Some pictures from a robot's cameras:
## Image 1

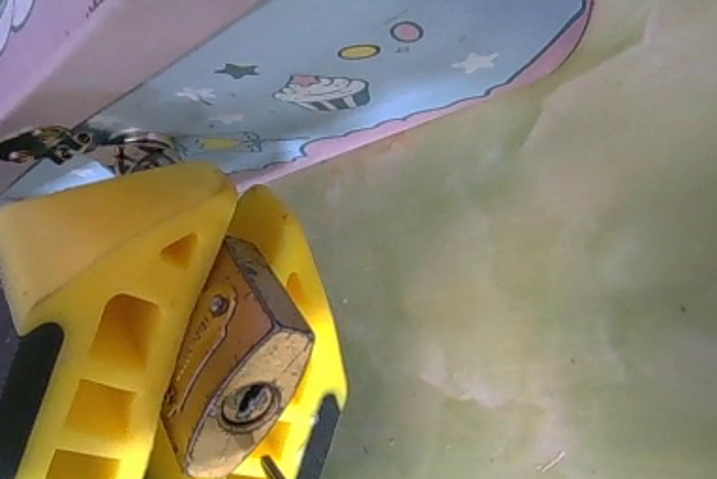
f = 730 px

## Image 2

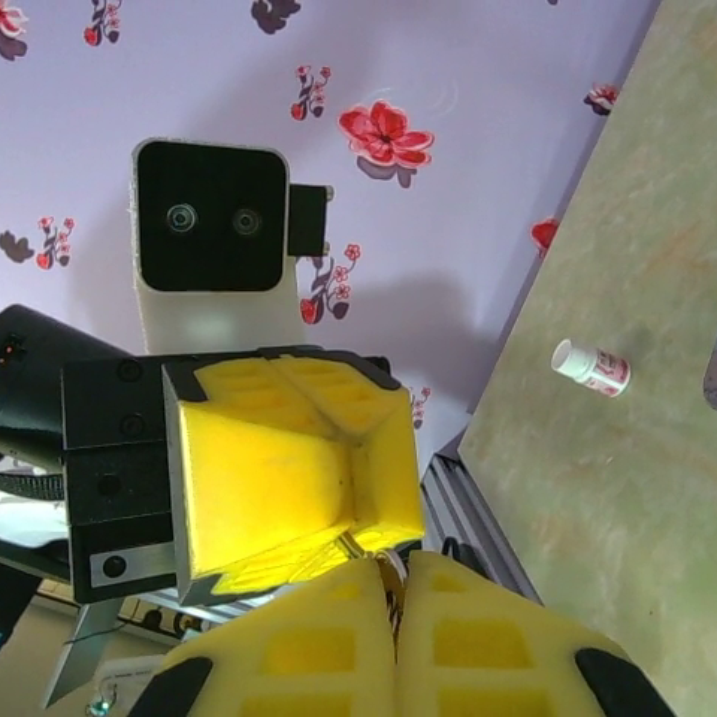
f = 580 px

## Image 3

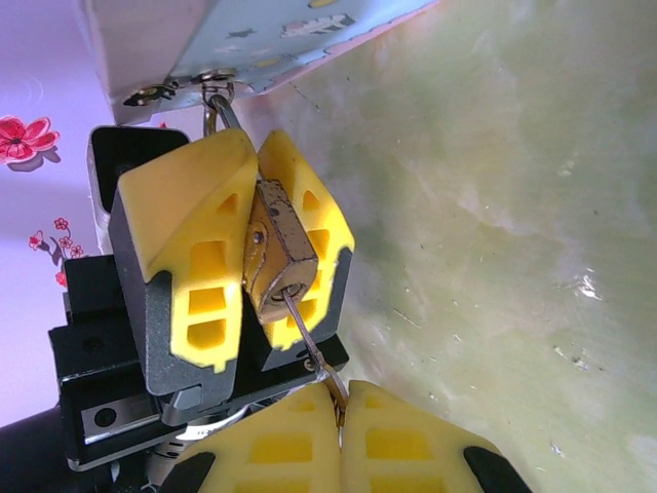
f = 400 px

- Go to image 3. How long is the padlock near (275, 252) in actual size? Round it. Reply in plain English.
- Estimated 4 centimetres.
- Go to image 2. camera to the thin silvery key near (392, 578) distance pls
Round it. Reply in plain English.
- Roughly 8 centimetres.
